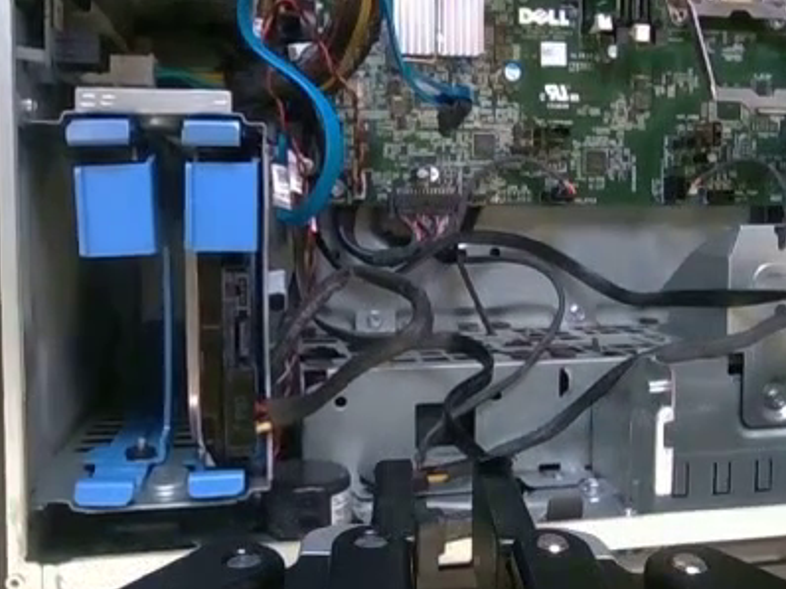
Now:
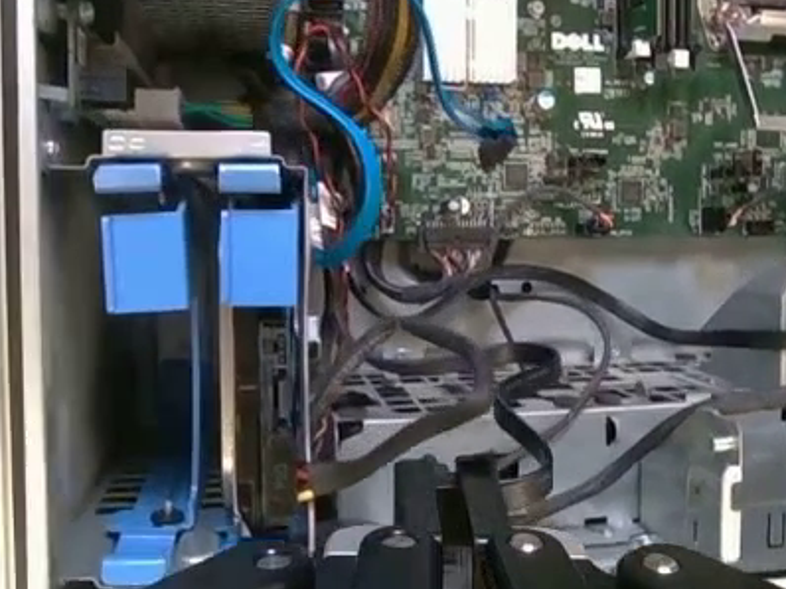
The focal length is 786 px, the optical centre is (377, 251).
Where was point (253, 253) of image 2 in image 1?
[215, 203]
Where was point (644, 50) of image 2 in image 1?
[606, 24]
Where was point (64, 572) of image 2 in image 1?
[42, 496]
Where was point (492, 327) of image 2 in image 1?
[459, 289]
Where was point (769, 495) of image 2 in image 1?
[715, 444]
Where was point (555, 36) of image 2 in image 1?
[522, 11]
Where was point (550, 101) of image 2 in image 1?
[516, 74]
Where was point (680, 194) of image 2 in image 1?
[643, 164]
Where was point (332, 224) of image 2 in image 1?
[299, 188]
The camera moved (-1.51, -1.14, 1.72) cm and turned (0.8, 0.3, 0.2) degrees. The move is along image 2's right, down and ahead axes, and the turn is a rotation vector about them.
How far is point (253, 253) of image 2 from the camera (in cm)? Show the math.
Match in image 1: (215, 203)
Lens distortion: small
Without the rotation = (215, 203) rotated by (-0.8, -0.3, -0.2) degrees = (211, 215)
Disparity in x = 211 − 253 = -42 px
Pixels from centre = 211 − 377 = -166 px
Depth = (focal length × move right − pixels from centre × move ahead) / disparity = (786 × (-1.51) − (-166) × 1.72) / (-42) = (-1186.86 − (-285.52)) / (-42) = -901.34 / (-42) = 21.5 cm
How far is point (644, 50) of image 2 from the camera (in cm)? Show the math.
Match in image 1: (606, 24)
Lens distortion: small
Without the rotation = (606, 24) rotated by (-0.8, -0.3, -0.2) degrees = (600, 35)
Disparity in x = 600 − 644 = -44 px
Pixels from centre = 600 − 377 = 223 px
Depth = (focal length × move right − pixels from centre × move ahead) / disparity = (786 × (-1.51) − 223 × 1.72) / (-44) = (-1186.86 − 383.56) / (-44) = -1570.42 / (-44) = 35.7 cm
